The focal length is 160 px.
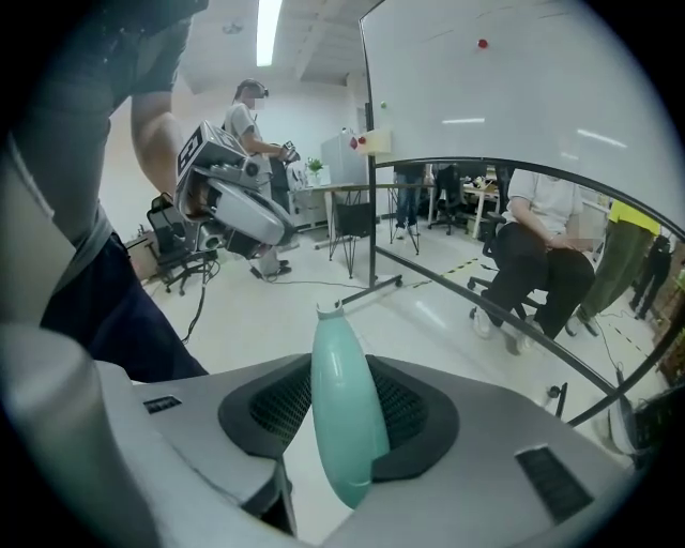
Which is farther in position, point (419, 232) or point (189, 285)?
point (419, 232)

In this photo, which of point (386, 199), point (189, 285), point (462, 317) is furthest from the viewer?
point (386, 199)

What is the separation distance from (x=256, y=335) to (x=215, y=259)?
235.3 cm

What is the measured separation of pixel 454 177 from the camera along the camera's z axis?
2.205m

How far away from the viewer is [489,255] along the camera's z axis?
0.895 metres

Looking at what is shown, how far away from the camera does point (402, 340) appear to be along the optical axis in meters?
0.969

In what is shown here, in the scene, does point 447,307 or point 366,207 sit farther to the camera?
point 366,207

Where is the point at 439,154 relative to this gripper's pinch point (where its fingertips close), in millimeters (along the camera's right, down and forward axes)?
(376, -496, 356)

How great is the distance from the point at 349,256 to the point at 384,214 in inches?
85.29

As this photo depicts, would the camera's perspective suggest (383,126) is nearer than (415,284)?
Yes

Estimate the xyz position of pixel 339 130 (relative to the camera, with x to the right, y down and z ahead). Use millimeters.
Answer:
(3, -3084, 2790)

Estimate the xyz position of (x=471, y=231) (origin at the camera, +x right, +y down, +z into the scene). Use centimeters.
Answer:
(243.6, -78.4, 246.0)

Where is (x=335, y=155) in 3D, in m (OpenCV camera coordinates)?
(-0.075, -2.143, 2.549)

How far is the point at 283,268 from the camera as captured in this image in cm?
194.7

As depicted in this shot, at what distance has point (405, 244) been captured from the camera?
2.360 meters

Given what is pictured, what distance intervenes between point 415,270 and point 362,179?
2683 millimetres

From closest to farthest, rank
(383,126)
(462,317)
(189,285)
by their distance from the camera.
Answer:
(383,126) < (462,317) < (189,285)

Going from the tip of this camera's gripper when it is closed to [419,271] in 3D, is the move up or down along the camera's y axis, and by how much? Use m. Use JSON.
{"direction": "up", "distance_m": 0.068}

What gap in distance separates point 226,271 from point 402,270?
8.034ft

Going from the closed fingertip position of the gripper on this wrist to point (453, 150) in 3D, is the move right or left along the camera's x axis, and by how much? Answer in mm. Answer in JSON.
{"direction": "right", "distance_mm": 402}

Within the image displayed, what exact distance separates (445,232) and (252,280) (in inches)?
130.42

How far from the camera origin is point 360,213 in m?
2.619

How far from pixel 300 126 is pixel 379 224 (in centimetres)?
265.1

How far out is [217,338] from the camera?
107.5 centimetres

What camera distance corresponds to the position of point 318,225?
147.48 inches

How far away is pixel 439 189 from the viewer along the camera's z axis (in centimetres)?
265.0

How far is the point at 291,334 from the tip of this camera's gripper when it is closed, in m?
1.121
